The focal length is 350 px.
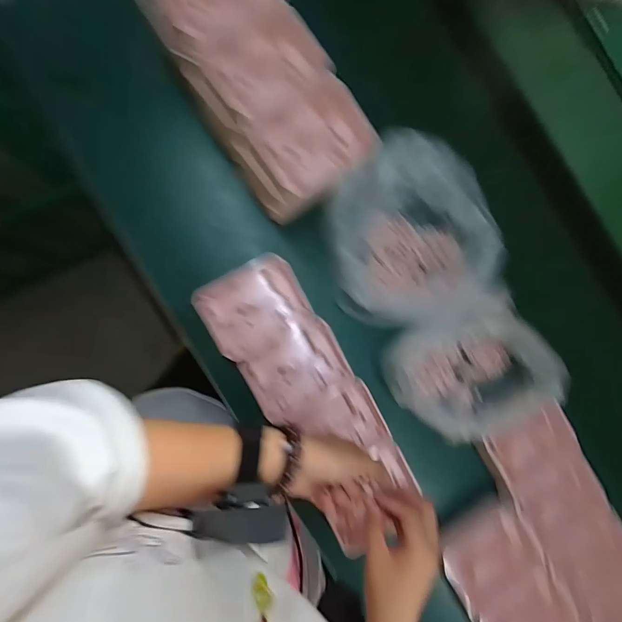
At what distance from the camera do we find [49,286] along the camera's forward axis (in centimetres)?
104.7

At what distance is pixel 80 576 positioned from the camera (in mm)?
149

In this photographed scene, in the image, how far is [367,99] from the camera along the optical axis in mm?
577

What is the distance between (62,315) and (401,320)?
3.632ft

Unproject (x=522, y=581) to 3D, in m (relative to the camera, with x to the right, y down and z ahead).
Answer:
(0.295, 0.378, 0.482)

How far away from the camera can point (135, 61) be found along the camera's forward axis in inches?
19.75

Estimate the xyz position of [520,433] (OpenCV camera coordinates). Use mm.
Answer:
(304, 177, 501)

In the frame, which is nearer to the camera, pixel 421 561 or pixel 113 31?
pixel 421 561

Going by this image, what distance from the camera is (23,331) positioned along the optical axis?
3.425 feet

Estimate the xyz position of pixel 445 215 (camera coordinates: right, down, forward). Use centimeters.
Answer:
(18.3, -13.0, 46.9)

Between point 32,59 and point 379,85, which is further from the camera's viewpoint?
point 379,85

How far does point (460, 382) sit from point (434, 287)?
14.8cm

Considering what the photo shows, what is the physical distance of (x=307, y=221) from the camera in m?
0.50

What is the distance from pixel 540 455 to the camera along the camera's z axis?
50.9 centimetres

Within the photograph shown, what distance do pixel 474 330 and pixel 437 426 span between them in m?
0.14

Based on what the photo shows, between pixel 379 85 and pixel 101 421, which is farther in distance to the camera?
pixel 379 85

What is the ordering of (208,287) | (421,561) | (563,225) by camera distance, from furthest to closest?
(563,225) > (208,287) > (421,561)

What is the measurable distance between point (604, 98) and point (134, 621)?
36.24 inches

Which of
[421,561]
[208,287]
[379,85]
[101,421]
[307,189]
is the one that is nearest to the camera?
[101,421]

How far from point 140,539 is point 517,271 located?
829 mm

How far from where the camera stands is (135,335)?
1.21 m

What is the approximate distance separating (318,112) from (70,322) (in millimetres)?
1094

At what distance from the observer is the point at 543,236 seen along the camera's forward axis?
2.322ft
